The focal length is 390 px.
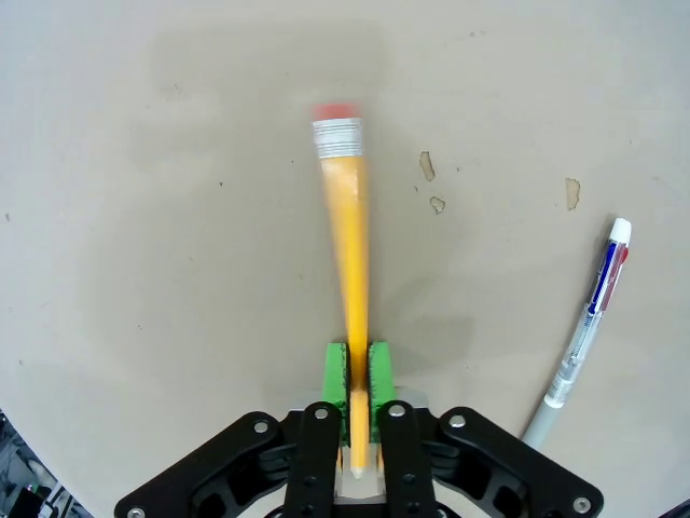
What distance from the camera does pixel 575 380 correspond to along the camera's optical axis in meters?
0.166

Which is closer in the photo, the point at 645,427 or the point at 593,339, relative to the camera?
the point at 593,339

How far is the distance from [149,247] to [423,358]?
12.1 cm

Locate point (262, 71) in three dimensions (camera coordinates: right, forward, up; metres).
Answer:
(-0.027, 0.115, 0.063)

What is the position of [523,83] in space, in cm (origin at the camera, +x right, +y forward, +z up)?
(6.1, 11.4, 6.2)

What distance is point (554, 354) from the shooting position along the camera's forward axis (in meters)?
0.159

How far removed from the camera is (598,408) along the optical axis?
0.576 feet

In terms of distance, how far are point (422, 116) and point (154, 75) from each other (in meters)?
0.094

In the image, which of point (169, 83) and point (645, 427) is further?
point (645, 427)

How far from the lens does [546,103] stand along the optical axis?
0.117 meters

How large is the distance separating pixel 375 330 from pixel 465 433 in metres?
0.066

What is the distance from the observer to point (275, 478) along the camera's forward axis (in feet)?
0.324

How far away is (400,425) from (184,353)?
0.107 meters

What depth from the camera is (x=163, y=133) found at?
0.405 ft

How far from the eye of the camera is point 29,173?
127 mm

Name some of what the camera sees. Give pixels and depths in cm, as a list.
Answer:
- yellow-orange pencil (347, 247): 13.2 cm

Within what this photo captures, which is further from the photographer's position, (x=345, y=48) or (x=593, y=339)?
(x=593, y=339)

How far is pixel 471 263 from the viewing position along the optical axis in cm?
14.2
